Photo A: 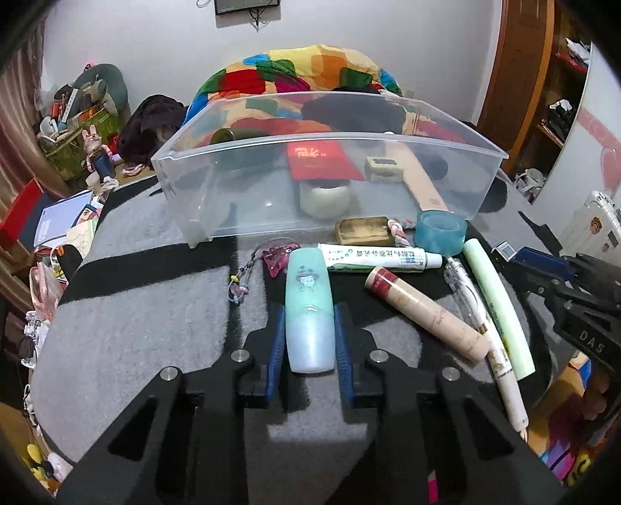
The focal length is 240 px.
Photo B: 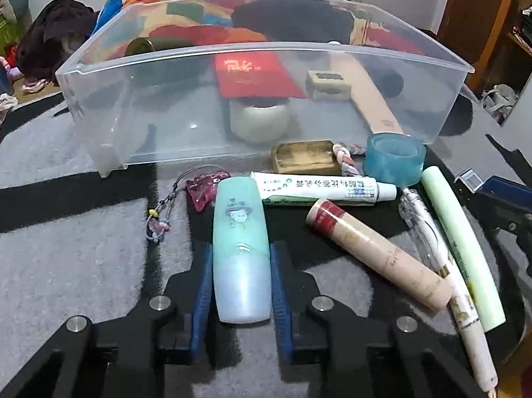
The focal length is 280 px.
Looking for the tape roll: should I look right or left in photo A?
right
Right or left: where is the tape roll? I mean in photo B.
right
